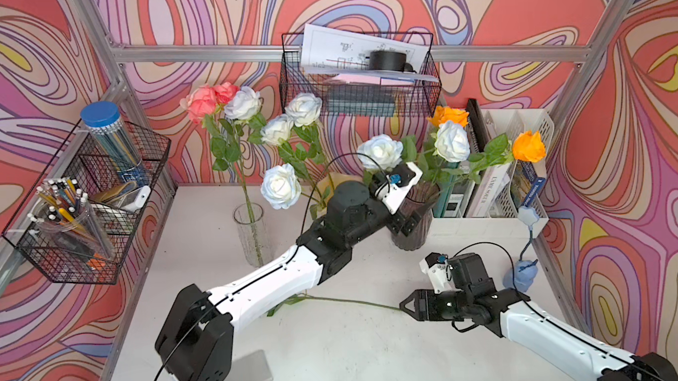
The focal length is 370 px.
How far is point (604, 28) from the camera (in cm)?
85.9
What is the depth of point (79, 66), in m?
0.819
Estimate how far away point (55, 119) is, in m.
0.748
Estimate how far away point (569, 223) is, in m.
1.015
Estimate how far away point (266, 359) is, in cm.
85.7
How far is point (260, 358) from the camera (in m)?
0.853
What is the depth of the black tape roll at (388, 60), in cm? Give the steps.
Actual span ≈ 8.8 cm
Edge pixels: (369, 59), (408, 61)
Apparent span = √((408 − 369)² + (61 − 59)²) = 39 px
Distance = focal length × actual span ÷ apparent span = 370 × 8.8 ÷ 39 = 83.5 cm
